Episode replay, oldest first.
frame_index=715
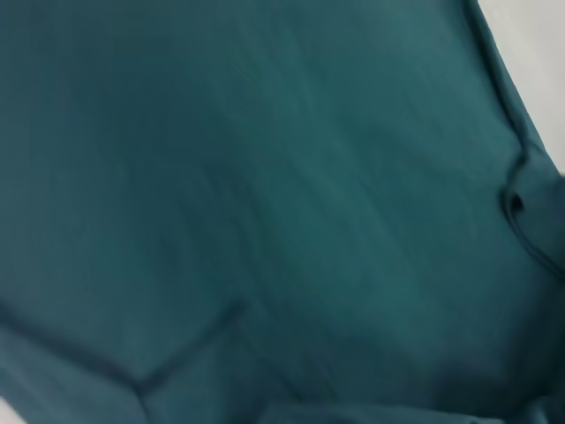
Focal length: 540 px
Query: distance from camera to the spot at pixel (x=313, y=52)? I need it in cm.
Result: Approx. 37.8 cm.
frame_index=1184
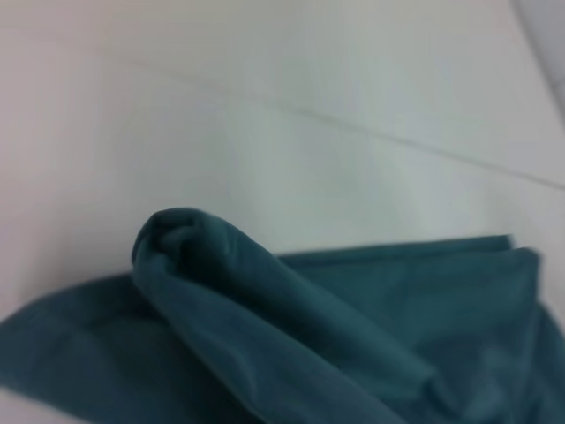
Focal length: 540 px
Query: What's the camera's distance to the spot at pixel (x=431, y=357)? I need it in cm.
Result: Approx. 42.0 cm.
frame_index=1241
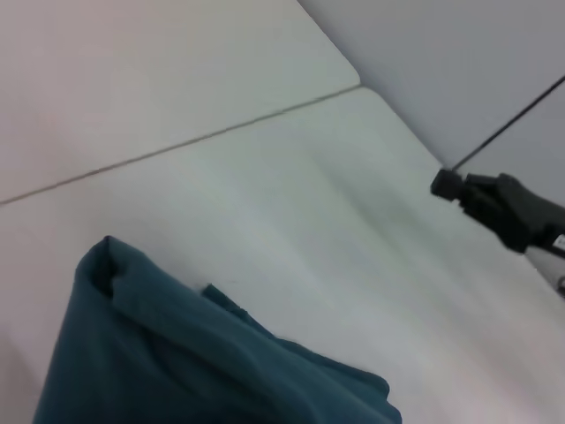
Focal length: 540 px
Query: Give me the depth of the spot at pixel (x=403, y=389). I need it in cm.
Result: Approx. 49.5 cm.
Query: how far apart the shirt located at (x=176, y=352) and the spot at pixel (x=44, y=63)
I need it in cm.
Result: Approx. 29.9 cm.
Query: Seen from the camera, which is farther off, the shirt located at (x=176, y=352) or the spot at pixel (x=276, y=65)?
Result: The spot at pixel (x=276, y=65).
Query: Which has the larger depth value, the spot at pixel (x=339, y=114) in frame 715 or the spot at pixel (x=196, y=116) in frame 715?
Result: The spot at pixel (x=339, y=114) in frame 715.
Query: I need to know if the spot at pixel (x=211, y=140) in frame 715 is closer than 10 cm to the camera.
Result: No.
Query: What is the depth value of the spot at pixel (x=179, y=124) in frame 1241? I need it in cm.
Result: Approx. 54.0 cm.
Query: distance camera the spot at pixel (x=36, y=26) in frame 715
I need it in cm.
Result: Approx. 28.2 cm.
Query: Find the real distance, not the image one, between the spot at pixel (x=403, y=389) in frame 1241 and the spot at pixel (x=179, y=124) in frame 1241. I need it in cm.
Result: Approx. 33.1 cm.
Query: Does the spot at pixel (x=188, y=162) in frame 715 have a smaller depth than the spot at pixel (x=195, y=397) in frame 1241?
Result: Yes.
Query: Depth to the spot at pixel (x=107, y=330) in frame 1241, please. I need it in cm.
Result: Approx. 36.7 cm.
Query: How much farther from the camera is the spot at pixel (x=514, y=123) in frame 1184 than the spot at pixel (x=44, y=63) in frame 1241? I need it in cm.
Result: 28.2 cm.
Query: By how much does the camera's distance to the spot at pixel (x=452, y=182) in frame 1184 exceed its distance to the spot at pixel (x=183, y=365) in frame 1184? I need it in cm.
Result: Approx. 28.7 cm.
